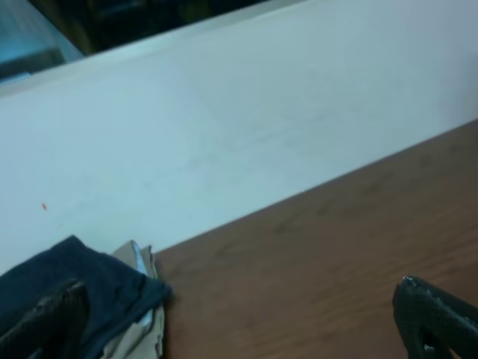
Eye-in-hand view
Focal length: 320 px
Lateral shift needed to align the end effector with the khaki garment seen at <143, 338>? A rough figure will do.
5 inches left.
For alignment with the black garment seen at <125, 293>, is a left correction of the hand required? Yes or no?
Yes.
by how far is the khaki garment seen at <143, 338> above or below the gripper axis in the wrist cam image
A rough figure will do.
11 inches down.
